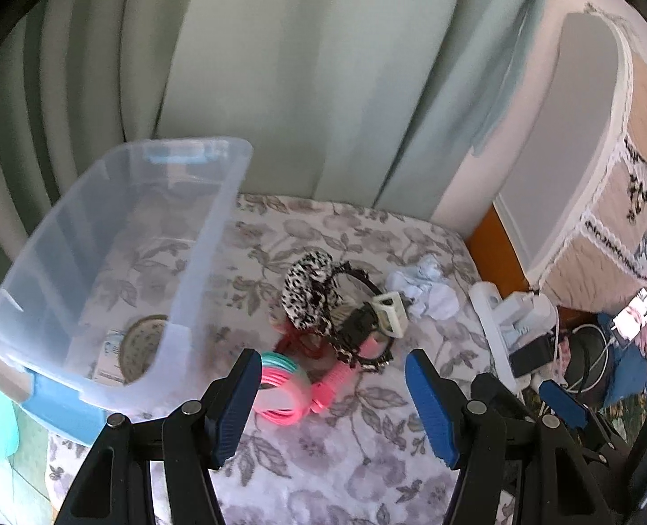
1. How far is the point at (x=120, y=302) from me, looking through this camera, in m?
0.271
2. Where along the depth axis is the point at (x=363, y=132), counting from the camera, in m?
0.385
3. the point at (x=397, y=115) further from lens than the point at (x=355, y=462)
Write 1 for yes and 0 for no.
1
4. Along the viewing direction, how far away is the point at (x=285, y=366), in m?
0.224
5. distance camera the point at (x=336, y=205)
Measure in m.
0.463
